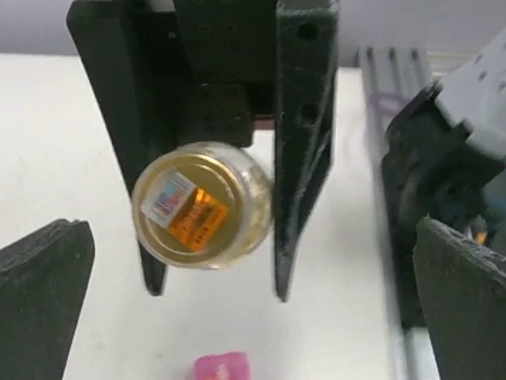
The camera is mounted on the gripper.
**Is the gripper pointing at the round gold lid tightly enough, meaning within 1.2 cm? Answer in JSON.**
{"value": false}

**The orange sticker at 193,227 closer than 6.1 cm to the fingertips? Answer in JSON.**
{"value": true}

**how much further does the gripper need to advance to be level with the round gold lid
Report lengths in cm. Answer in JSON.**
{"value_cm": 2.8}

